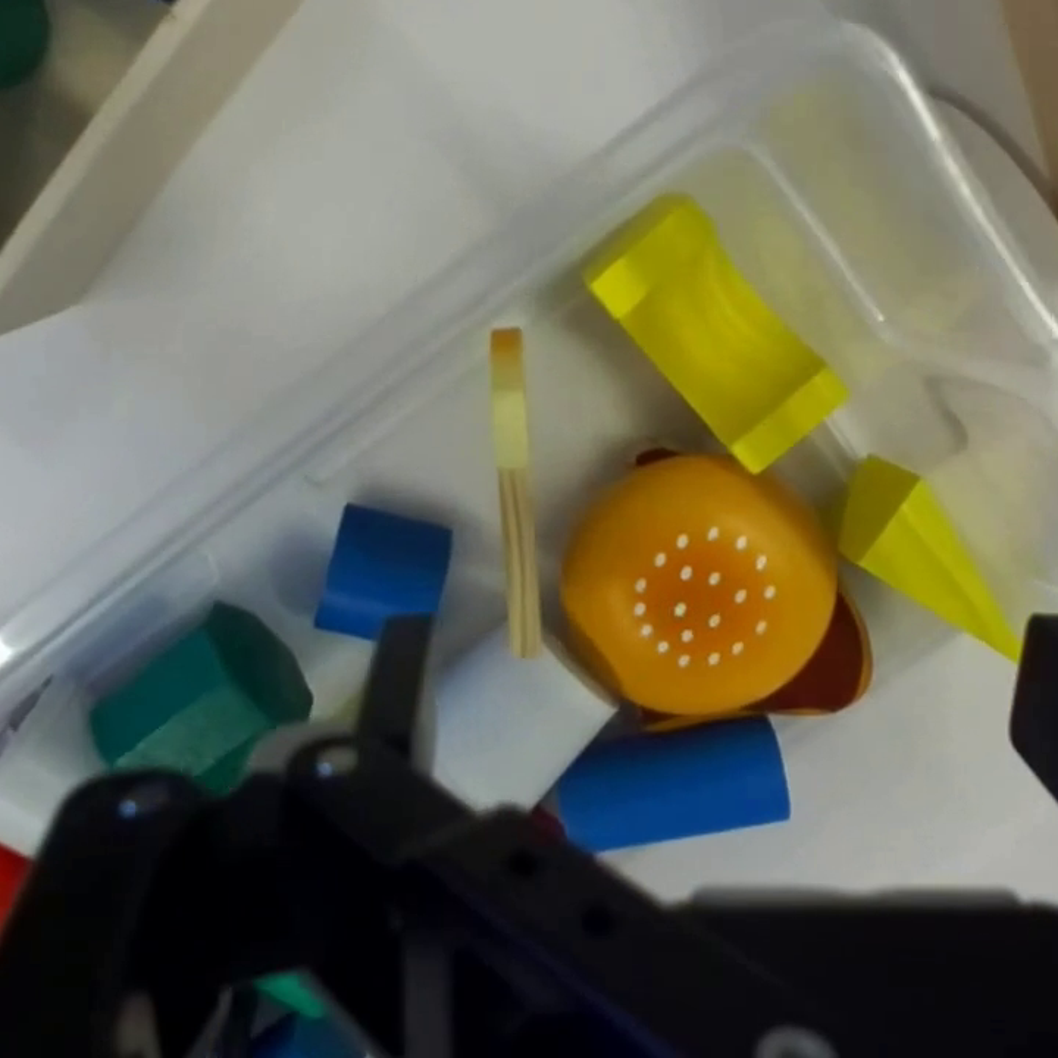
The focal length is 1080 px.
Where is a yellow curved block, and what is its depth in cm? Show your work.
Position in the image: (750, 376)
Edge pixels: (624, 226), (805, 434)
Size in pixels = sqrt((805 - 624)^2 + (434 - 226)^2) = 276 px
True size ≈ 6.3 cm
Distance from the camera = focal length * true size / size in pixels = 1080 * 6.3 / 276 = 24.7 cm
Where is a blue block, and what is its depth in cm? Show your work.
Position in the image: (390, 560)
Edge pixels: (370, 639), (401, 516)
Size in pixels = sqrt((401 - 370)^2 + (639 - 516)^2) = 127 px
True size ≈ 3.3 cm
Distance from the camera = focal length * true size / size in pixels = 1080 * 3.3 / 127 = 28.1 cm
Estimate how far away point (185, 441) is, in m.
0.28
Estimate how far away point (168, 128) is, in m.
0.23
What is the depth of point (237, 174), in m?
0.26
